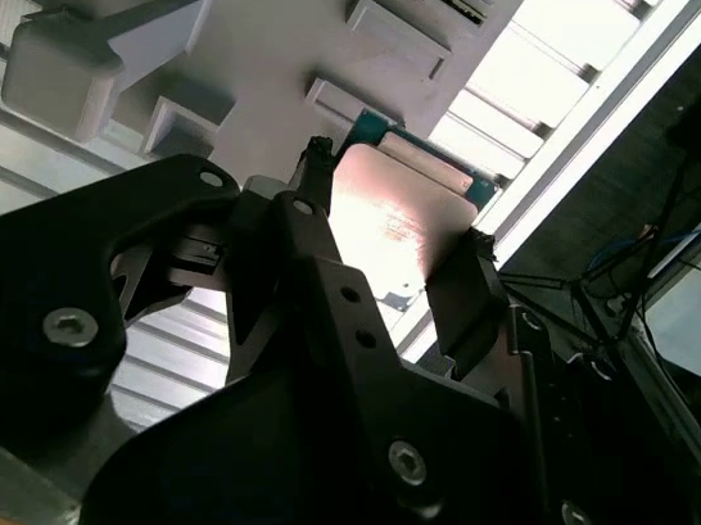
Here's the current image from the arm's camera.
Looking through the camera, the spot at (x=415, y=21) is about 10.5 in away.
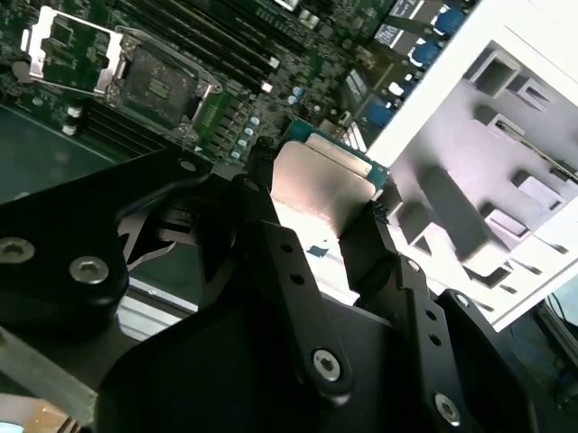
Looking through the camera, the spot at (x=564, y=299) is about 54.7 in away.
